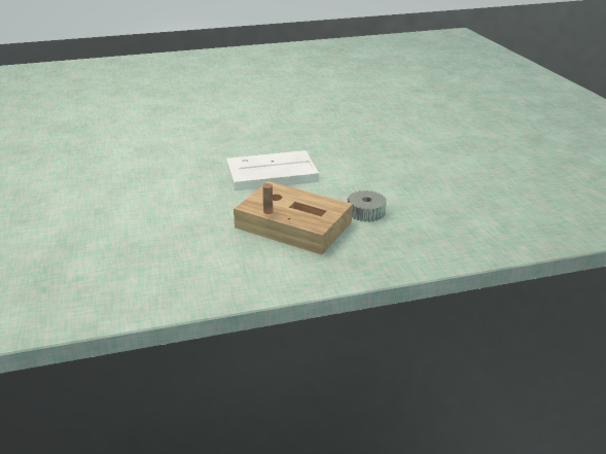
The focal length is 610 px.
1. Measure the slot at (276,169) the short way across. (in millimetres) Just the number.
43
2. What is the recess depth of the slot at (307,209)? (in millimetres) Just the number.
12
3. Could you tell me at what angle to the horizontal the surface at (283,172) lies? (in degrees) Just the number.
3
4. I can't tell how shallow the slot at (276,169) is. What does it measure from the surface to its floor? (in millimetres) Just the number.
3
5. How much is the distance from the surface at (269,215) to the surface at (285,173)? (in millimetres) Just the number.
173
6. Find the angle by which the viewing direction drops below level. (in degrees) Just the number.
32
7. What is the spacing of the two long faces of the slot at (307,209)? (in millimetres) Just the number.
20
